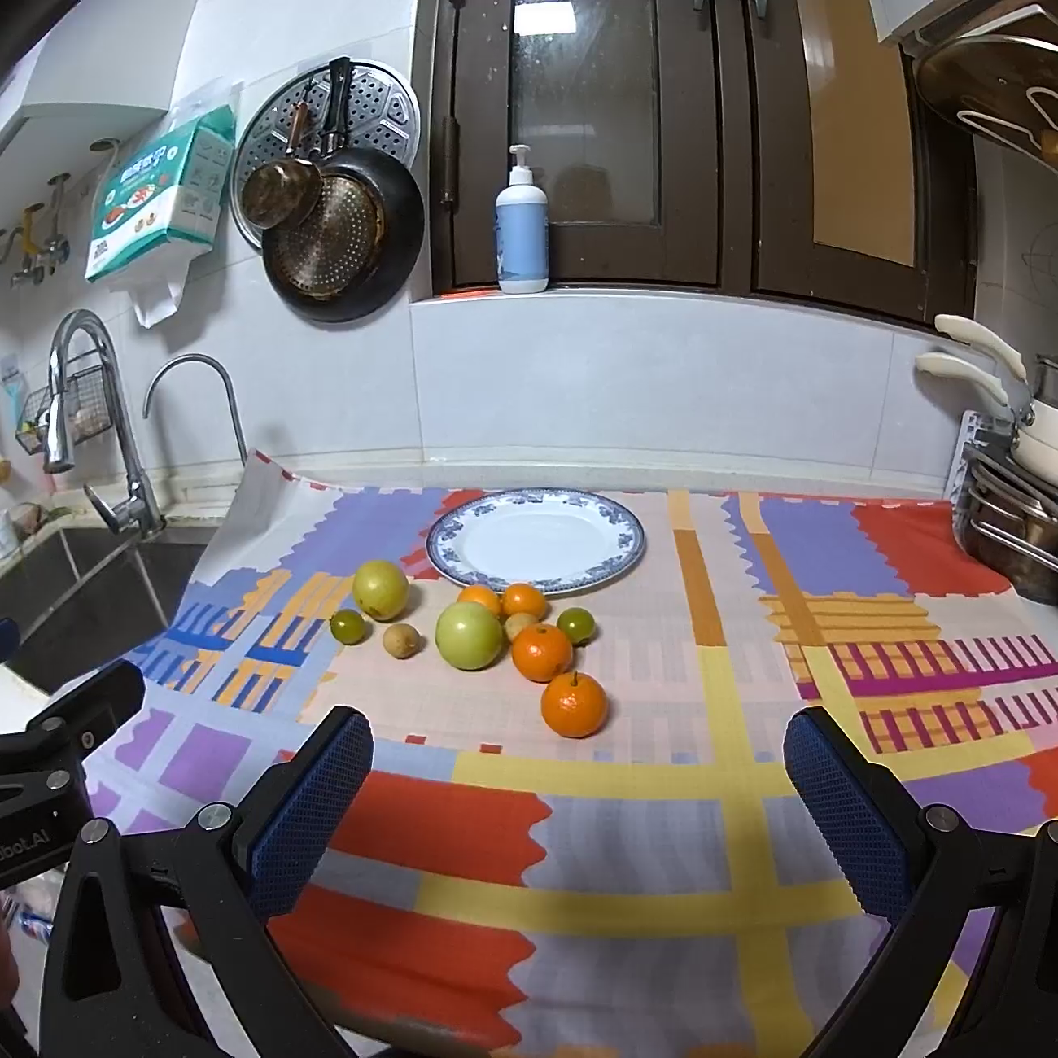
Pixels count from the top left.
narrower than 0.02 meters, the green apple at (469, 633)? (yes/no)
no
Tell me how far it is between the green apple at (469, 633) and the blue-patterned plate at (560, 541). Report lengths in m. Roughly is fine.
0.20
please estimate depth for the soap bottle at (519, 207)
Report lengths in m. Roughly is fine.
0.46
